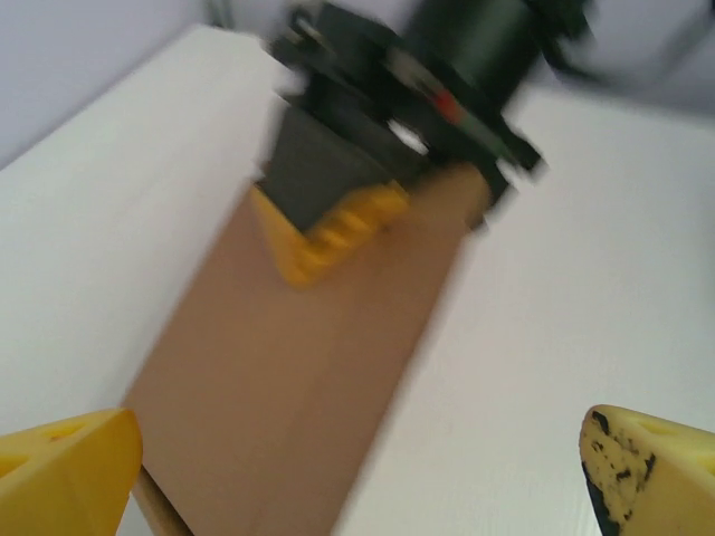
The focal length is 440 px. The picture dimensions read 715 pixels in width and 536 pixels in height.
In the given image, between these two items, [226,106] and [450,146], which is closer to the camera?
[450,146]

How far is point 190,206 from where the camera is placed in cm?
43.2

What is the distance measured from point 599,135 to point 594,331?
10.21 inches

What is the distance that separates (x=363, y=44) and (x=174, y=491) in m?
0.190

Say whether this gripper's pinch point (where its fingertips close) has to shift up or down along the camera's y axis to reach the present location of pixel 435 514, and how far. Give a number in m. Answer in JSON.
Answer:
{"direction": "down", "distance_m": 0.116}

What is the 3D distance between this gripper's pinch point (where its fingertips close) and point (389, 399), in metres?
0.052

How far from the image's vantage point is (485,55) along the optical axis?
14.7 cm

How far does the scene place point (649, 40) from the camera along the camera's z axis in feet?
1.608

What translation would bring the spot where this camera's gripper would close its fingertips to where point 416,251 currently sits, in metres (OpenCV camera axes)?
(0.020, -0.040, 0.061)

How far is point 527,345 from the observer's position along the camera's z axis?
334 mm

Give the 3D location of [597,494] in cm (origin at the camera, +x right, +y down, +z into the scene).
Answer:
(5.0, 4.7, 9.0)

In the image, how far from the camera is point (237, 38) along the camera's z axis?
2.095ft

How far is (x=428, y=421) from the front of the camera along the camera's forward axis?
0.987 feet

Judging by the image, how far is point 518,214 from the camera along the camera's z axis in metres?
0.415

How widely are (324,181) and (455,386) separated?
216 millimetres

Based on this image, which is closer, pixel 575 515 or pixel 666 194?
pixel 575 515

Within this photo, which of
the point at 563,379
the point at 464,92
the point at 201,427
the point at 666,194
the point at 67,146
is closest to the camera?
the point at 464,92

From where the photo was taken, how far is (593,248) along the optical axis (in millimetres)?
389

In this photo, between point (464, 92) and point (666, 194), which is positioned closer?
point (464, 92)

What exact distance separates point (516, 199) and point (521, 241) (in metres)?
0.054

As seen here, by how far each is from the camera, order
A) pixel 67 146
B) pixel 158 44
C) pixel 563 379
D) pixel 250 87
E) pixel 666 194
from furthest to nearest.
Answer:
1. pixel 158 44
2. pixel 250 87
3. pixel 67 146
4. pixel 666 194
5. pixel 563 379

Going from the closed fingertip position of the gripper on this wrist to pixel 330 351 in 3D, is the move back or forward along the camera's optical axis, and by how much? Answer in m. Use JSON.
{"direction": "forward", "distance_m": 0.070}

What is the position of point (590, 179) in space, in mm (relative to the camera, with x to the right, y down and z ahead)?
(241, -90, 443)

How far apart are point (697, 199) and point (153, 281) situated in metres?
0.517

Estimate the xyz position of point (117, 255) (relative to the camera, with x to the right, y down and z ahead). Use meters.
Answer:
(-0.214, -0.012, 0.396)

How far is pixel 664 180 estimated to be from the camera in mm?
440

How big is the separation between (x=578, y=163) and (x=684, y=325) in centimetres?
19.5
